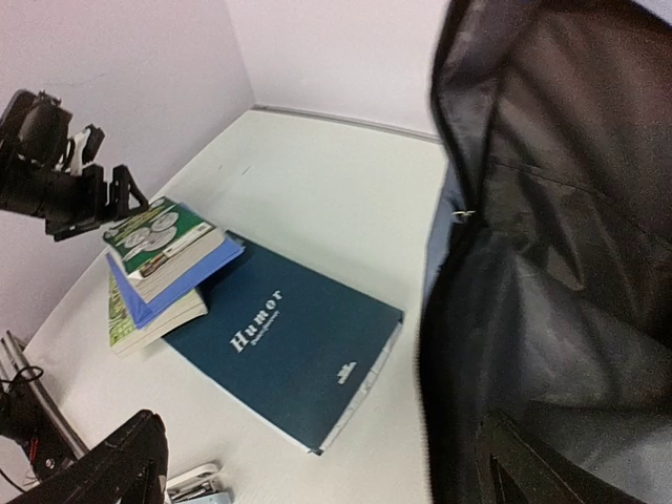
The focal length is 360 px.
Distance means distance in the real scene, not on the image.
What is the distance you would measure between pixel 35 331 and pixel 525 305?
73.4 cm

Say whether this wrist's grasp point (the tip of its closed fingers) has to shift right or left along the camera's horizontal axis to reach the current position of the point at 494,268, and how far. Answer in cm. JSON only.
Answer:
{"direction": "right", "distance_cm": 9.5}

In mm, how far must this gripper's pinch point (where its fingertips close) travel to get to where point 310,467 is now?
285

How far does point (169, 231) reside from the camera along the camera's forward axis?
0.46m

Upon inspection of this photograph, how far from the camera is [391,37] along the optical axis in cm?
54.1

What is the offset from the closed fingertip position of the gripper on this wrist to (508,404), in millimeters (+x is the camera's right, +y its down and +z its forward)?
(94, 30, 71)

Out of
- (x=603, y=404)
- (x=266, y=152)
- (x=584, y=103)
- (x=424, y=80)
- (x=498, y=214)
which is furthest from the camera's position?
(x=266, y=152)

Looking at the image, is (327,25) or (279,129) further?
(279,129)

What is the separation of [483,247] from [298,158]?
0.49 metres

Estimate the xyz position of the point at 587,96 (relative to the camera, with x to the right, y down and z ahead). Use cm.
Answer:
(19.2, -11.7, 20.4)

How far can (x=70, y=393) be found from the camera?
0.41 meters

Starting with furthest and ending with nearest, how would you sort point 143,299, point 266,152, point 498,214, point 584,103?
point 266,152 > point 143,299 > point 498,214 > point 584,103

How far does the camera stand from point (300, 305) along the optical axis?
40.3cm

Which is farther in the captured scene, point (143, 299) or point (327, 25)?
point (327, 25)

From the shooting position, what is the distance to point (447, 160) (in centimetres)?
22.6

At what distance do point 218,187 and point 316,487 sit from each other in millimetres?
508

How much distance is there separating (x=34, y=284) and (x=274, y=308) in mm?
458

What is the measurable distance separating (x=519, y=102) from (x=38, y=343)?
73.9 cm

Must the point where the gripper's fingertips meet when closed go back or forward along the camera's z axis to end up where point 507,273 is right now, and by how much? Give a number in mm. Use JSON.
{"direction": "forward", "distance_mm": 104}

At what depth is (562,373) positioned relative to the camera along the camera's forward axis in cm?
17.4

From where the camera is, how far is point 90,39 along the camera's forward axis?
1.415 feet

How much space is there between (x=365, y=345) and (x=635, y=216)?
0.29 metres

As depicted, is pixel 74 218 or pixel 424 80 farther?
pixel 424 80

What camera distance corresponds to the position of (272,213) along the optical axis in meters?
0.56

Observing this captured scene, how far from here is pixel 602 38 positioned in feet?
0.54

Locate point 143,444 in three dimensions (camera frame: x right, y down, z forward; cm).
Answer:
(-4.7, 4.9, 7.5)

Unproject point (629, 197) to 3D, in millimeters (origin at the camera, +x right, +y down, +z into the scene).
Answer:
(253, -46, 229)
